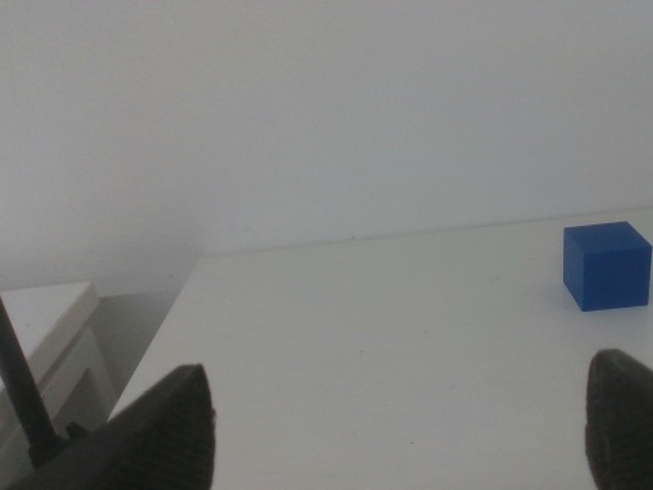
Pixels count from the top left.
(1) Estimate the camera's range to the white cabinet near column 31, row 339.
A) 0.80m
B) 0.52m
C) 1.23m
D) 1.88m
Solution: B)
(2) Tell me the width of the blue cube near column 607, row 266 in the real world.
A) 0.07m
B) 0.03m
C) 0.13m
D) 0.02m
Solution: A)
